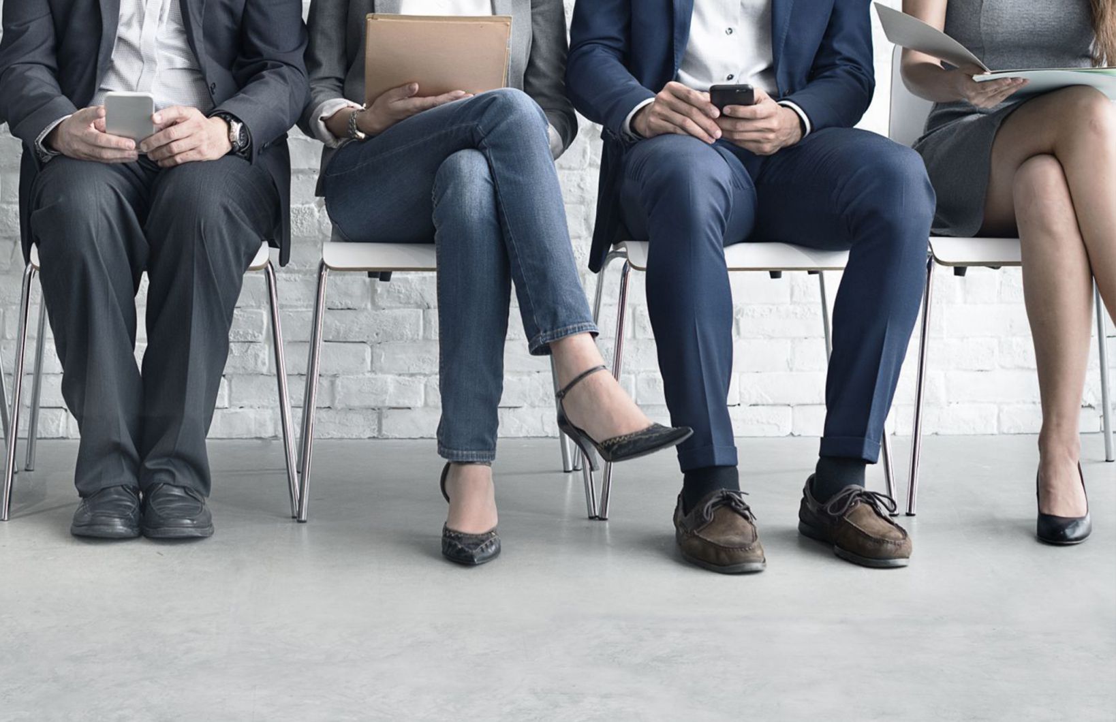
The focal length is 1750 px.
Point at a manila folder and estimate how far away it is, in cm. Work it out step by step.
Location: (435, 54)
Endpoints: (365, 56), (509, 52)
Size in the image = sqrt((509 - 365)^2 + (56 - 52)^2) = 144 px
True size ≈ 23.9 cm
Distance from the camera = focal length * true size / size in the image = 1750 * 23.9 / 144 = 290.5 cm
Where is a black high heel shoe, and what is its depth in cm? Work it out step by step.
Location: (617, 443)
Endpoints: (558, 416), (676, 445)
Size in the image = sqrt((676 - 558)^2 + (445 - 416)^2) = 122 px
True size ≈ 18.3 cm
Distance from the camera = focal length * true size / size in the image = 1750 * 18.3 / 122 = 262.5 cm
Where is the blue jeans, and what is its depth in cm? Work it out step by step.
Location: (472, 238)
Endpoints: (439, 107), (492, 459)
Size in the image = sqrt((492 - 439)^2 + (459 - 107)^2) = 356 px
True size ≈ 57.0 cm
Distance from the camera = focal length * true size / size in the image = 1750 * 57.0 / 356 = 280.2 cm
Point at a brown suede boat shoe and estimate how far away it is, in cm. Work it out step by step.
Location: (856, 527)
Endpoints: (802, 501), (909, 552)
Size in the image = sqrt((909 - 802)^2 + (552 - 501)^2) = 119 px
True size ≈ 19.2 cm
Distance from the camera = focal length * true size / size in the image = 1750 * 19.2 / 119 = 282.4 cm
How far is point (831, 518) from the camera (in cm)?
286.0
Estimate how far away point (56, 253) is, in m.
2.88
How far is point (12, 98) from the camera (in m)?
3.03
